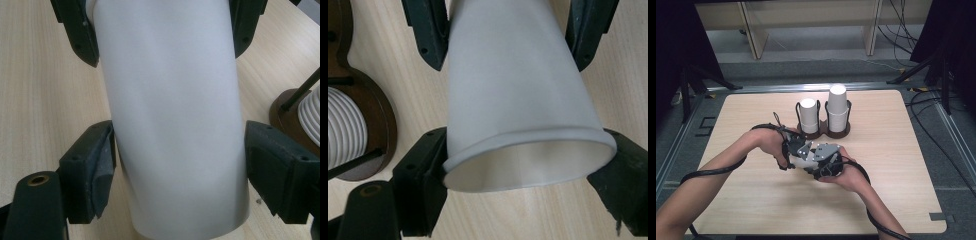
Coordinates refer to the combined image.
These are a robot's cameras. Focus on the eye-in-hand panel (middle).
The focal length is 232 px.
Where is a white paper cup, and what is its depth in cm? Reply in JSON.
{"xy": [520, 99], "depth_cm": 6.0}
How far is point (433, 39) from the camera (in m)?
0.092
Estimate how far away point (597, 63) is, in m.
0.149
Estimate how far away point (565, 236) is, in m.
0.184
